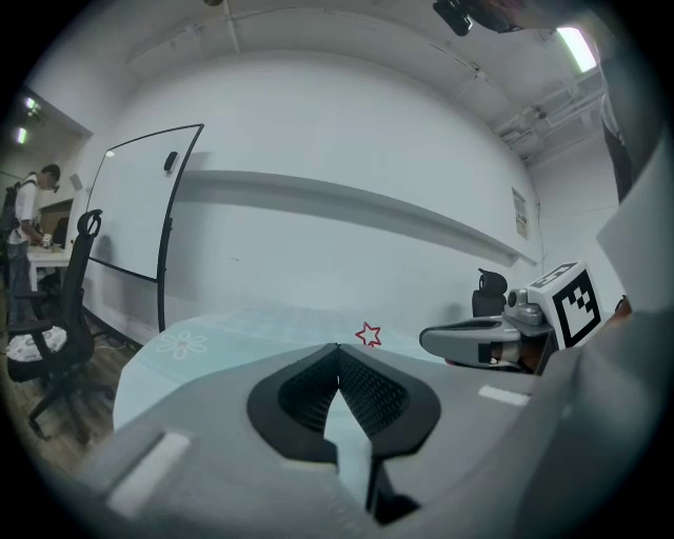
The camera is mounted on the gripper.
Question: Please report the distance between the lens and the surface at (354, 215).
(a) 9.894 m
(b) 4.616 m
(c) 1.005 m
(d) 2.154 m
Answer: (c) 1.005 m

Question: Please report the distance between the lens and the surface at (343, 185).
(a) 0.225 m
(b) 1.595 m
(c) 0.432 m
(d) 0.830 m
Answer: (d) 0.830 m

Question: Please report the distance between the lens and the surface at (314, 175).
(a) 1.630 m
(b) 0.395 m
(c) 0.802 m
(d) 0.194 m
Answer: (c) 0.802 m

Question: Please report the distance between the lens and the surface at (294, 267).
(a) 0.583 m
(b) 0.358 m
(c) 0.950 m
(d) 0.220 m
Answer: (c) 0.950 m

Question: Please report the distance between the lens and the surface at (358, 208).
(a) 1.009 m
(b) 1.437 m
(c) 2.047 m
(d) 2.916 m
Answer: (a) 1.009 m

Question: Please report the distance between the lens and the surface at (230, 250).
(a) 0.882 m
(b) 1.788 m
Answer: (a) 0.882 m

